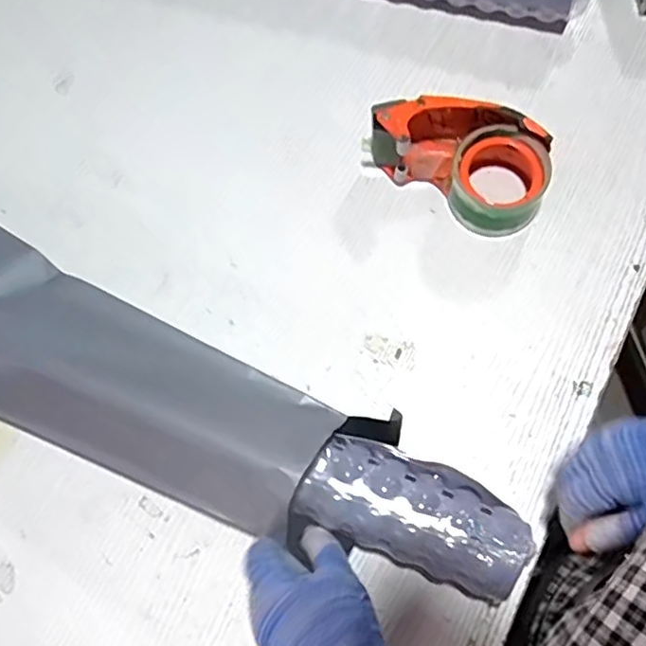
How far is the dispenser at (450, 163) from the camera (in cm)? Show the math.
Edges: (372, 109), (545, 195)
Actual size ≈ 17.0 cm
Size in the image = √((545 − 372)² + (195 − 109)²) = 193 px
Focal length ≈ 640 px
Distance from the camera = focal length × actual size / size in the image = 640 × 17.0 / 193 = 56.4 cm
